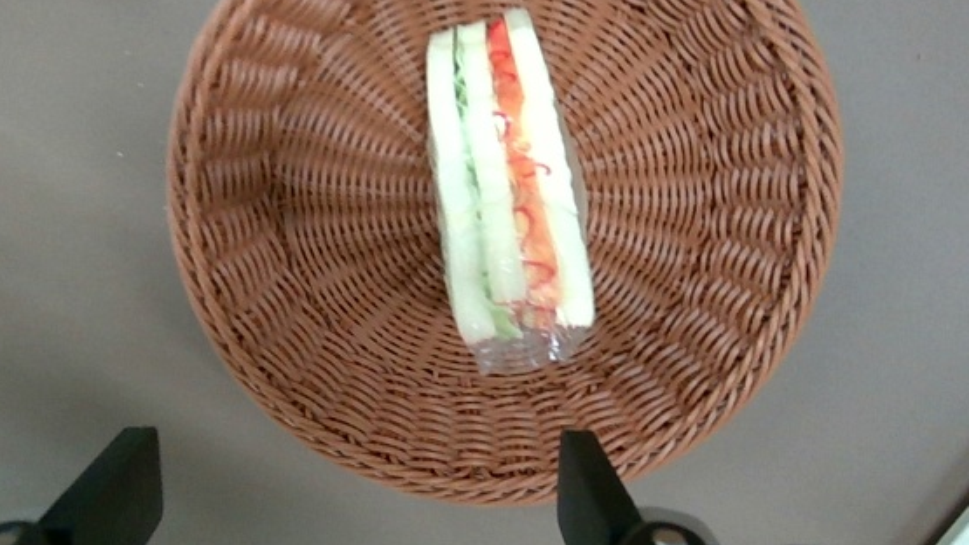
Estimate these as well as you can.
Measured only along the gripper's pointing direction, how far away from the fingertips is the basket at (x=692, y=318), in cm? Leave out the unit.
16.6
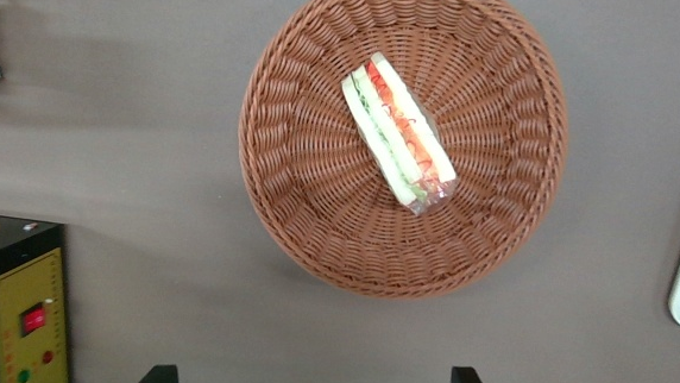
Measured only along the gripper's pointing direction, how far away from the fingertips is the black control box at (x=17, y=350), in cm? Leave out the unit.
26.7
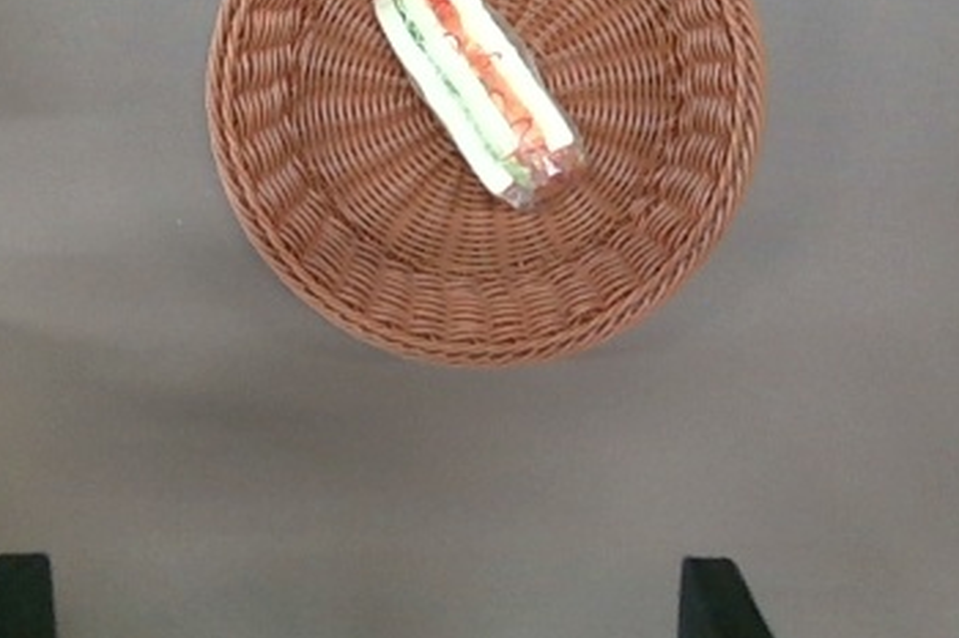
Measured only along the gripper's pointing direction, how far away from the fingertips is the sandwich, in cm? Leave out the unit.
36.7
